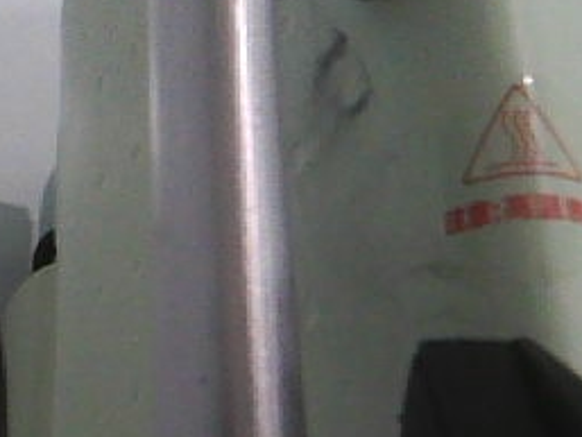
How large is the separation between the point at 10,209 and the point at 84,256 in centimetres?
13.1

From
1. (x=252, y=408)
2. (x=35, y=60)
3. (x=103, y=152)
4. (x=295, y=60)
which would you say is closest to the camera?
(x=252, y=408)

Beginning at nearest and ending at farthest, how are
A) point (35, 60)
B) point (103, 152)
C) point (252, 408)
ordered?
point (252, 408), point (103, 152), point (35, 60)

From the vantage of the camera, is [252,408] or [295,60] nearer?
[252,408]

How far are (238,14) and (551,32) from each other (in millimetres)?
47

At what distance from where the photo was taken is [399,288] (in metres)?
0.163

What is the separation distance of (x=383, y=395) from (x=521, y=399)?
0.060 meters

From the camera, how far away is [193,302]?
137mm

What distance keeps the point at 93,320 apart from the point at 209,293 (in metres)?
0.112

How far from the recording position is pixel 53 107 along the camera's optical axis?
1.302 ft

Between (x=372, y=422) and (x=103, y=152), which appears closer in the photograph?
(x=372, y=422)

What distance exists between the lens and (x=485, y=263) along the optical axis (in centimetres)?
15.2

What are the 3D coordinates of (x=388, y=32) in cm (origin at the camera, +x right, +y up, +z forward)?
(1.5, 2.9, 17.4)

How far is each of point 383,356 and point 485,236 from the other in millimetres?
24

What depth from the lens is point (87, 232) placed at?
0.828 ft

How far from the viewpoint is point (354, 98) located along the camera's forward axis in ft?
0.586

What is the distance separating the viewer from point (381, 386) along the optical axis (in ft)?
0.533

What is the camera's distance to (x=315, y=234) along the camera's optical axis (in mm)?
182

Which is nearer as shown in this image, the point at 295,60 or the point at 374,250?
the point at 374,250

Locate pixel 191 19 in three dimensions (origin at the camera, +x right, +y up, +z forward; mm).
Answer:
(-14, 27, 150)

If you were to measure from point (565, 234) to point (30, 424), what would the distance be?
19.8 centimetres

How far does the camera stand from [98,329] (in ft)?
0.782

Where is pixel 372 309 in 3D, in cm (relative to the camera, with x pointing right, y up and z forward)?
(1.2, -1.3, 16.7)
